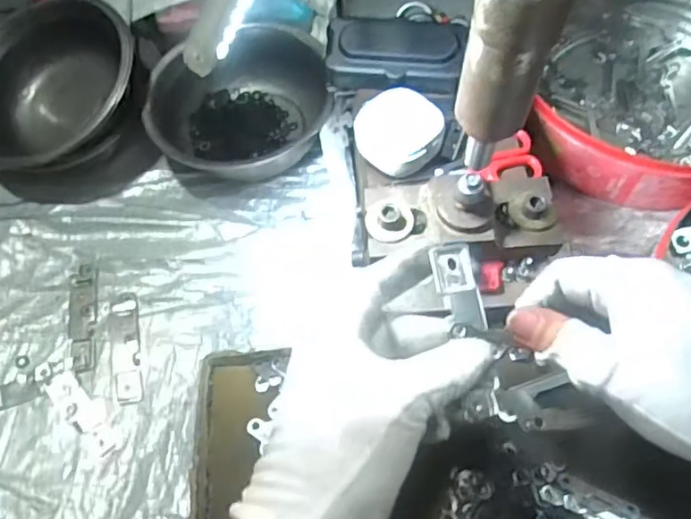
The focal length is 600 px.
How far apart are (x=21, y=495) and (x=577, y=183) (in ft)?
1.63

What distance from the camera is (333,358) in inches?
10.88

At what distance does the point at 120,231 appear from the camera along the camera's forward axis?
52.1 centimetres

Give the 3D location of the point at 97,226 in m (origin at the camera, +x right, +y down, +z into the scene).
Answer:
(-0.213, -0.028, 0.522)

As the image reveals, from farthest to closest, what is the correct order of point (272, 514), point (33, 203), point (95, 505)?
point (33, 203), point (95, 505), point (272, 514)

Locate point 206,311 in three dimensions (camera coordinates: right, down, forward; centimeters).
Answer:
(-11.1, 4.2, 48.3)

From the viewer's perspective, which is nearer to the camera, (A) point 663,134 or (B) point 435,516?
(B) point 435,516

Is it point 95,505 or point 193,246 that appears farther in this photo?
point 193,246

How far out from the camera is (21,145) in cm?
53.7

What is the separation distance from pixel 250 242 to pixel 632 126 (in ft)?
1.21

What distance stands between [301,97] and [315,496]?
0.43 meters

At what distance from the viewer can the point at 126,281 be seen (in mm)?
495

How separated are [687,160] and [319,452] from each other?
0.47 meters

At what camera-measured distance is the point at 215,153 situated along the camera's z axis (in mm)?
552

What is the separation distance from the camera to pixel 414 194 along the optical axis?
15.20 inches

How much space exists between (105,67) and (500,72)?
427mm

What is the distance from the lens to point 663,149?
0.54 metres

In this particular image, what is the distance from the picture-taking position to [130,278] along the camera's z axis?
1.632ft

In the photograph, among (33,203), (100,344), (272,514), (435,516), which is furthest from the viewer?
(33,203)

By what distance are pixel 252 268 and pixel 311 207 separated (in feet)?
0.25

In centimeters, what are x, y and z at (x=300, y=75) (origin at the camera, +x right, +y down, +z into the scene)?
(-4.4, -18.1, 59.4)

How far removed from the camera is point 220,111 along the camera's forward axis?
57.5 centimetres

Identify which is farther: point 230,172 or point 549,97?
point 549,97
